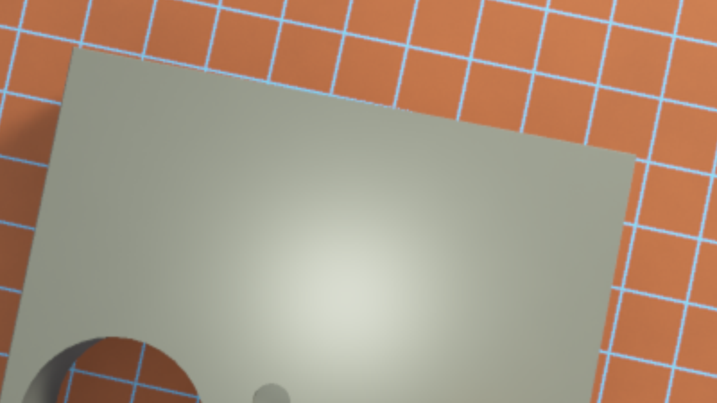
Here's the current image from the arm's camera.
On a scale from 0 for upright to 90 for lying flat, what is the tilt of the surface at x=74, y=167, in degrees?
90
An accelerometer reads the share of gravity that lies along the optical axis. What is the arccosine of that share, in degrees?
5
